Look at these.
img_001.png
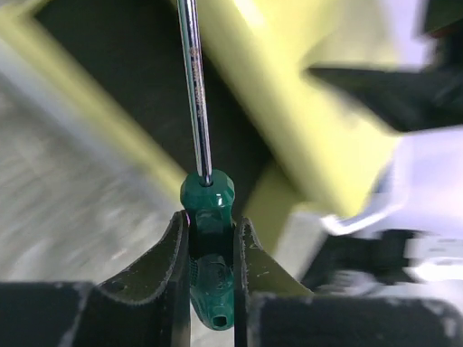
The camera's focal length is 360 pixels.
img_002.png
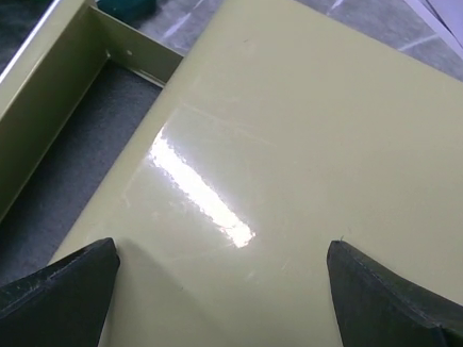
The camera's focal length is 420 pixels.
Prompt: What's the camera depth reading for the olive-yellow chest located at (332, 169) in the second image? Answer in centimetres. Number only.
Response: 15.7

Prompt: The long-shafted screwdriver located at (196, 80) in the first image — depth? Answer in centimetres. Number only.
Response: 10.3

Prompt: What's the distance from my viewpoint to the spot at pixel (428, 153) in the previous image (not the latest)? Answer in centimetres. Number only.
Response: 75.9

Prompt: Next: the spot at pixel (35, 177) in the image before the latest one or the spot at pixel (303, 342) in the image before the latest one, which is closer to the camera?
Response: spot at pixel (303, 342) in the image before the latest one

